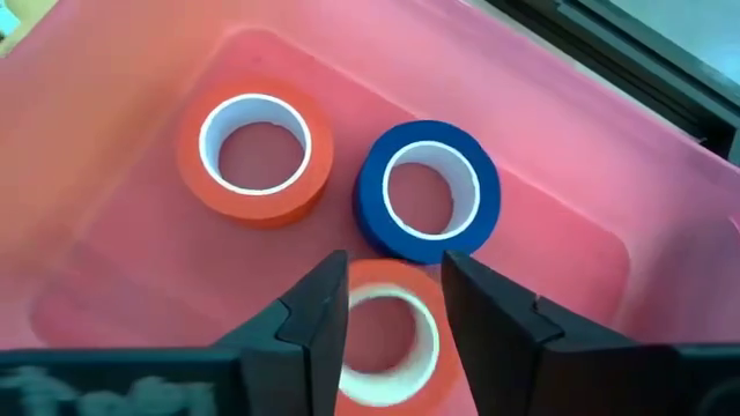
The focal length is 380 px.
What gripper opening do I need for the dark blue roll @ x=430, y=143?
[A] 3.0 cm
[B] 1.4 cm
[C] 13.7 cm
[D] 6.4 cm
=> D
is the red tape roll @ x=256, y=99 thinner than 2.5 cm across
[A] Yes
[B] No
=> B
